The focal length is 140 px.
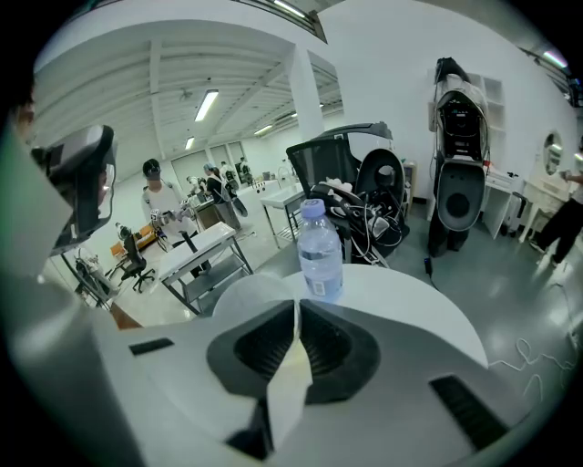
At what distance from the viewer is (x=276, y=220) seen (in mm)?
2560

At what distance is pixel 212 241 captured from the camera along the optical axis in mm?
968

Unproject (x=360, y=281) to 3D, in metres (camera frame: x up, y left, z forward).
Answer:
(-0.107, -0.137, 0.273)

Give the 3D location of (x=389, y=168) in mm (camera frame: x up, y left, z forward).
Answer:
(437, -634, 786)

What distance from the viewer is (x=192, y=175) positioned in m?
4.394

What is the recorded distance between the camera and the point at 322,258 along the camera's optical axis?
185 millimetres

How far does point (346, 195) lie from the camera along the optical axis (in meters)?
0.547

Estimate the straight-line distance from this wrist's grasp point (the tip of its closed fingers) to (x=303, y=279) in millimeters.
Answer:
218

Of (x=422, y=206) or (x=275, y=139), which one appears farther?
(x=275, y=139)

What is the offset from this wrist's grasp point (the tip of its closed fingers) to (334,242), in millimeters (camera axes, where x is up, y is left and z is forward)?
(39, -60, 80)

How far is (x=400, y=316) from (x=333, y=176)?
2.796ft

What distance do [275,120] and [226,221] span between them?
4.086 metres

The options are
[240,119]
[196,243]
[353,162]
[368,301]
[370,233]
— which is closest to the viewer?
[368,301]

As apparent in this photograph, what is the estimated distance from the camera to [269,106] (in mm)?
3094

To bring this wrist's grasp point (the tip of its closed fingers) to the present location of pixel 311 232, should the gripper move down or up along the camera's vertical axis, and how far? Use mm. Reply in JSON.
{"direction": "up", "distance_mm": 53}

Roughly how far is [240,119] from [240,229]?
3.558 meters

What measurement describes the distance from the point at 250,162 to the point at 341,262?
6.015 metres

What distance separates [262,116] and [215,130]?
166.3 cm

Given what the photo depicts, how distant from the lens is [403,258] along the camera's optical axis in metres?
1.024

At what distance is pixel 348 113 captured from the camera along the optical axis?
5.586 feet

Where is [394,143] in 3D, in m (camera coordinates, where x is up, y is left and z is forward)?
(1.266, -1.402, 1.512)

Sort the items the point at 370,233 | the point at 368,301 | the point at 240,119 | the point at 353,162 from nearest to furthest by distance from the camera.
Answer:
1. the point at 368,301
2. the point at 370,233
3. the point at 353,162
4. the point at 240,119

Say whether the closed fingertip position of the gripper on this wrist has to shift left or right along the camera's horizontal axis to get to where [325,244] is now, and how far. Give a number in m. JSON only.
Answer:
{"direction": "right", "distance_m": 0.046}

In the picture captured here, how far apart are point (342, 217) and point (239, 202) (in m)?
2.455

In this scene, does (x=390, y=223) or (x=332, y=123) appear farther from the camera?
(x=332, y=123)

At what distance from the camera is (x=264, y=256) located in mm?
1783
